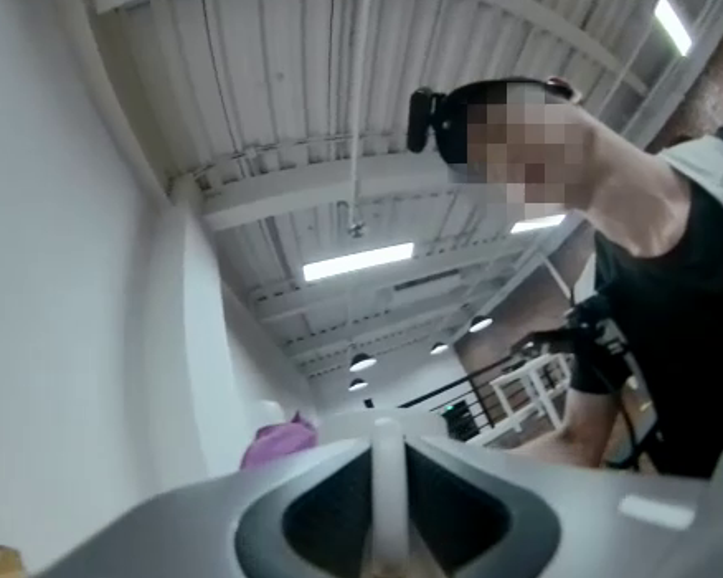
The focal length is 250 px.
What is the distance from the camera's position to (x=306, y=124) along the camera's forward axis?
167.2 cm

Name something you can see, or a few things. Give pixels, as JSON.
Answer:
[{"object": "thin white bar", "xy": [388, 492]}]

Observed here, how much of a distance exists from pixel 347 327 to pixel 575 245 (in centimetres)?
419.9

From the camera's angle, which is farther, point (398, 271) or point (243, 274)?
point (398, 271)

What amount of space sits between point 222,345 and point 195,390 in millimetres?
495

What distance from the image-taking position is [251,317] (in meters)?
2.77

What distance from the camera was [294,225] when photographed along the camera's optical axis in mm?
2447

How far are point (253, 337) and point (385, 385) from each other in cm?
285.7

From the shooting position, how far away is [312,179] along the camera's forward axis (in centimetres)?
187.7

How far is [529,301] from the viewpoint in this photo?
13.371ft

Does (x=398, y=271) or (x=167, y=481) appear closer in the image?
(x=167, y=481)

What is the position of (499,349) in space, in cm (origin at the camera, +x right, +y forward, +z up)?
(287.9, 465.2, -122.4)

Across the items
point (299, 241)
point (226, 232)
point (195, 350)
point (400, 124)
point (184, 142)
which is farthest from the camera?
point (299, 241)

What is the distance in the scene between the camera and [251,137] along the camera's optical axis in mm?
1601

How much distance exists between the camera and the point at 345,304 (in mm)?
4030

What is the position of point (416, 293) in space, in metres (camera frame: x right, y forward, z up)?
(0.959, 4.245, -0.064)

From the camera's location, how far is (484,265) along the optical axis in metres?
4.10

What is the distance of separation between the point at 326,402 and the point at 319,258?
2.94 metres
